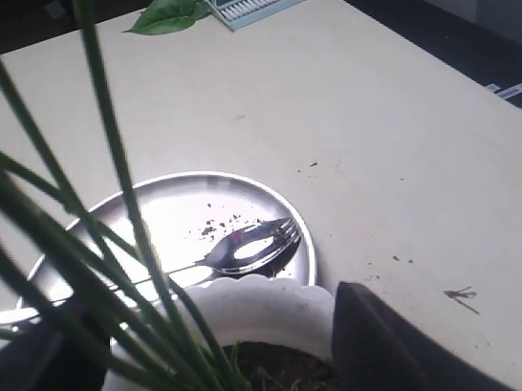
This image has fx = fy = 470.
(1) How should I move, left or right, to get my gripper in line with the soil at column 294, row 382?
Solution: right
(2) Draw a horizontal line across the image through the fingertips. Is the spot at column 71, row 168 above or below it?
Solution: above
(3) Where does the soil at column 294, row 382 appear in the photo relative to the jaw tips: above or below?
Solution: below
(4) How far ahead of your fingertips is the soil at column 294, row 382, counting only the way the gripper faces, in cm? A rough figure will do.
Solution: 5
